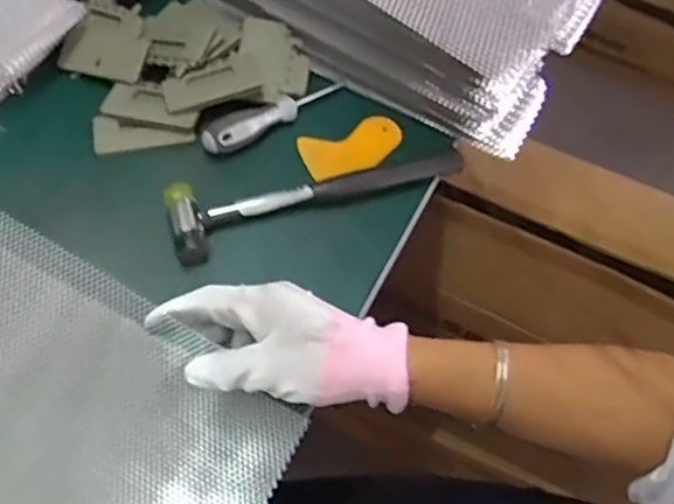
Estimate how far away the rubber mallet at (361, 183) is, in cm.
53.8
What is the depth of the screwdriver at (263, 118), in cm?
57.3
